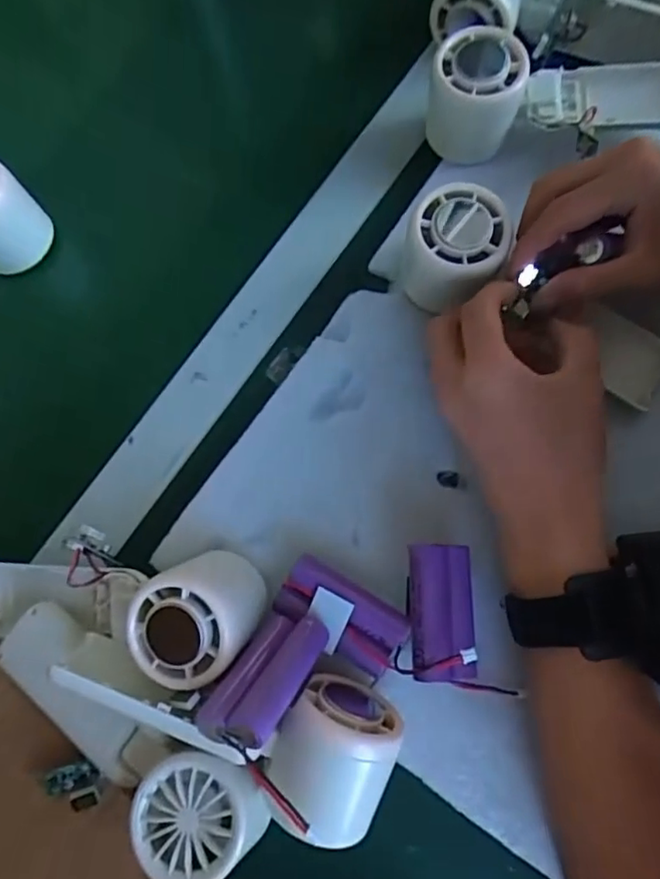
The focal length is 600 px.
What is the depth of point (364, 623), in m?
0.301
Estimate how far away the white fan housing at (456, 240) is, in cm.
34.0
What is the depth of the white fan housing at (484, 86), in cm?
37.2
